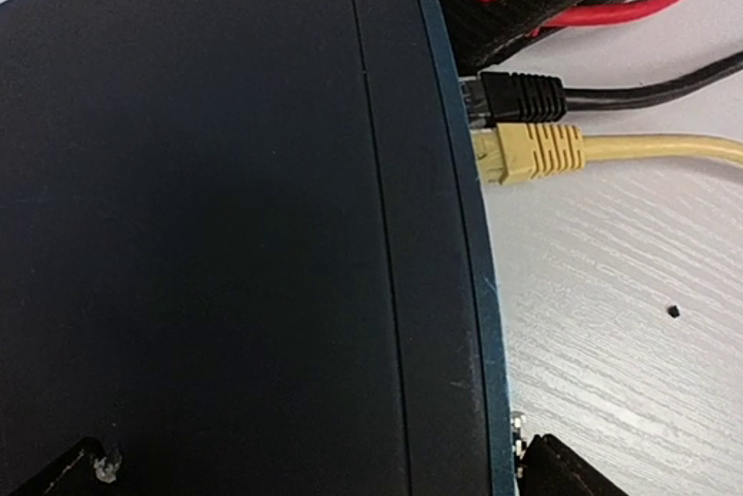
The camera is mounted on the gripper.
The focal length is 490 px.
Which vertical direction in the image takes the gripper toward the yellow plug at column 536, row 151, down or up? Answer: up
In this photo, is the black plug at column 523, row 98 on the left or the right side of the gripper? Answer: right
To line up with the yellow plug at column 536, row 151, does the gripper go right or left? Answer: right
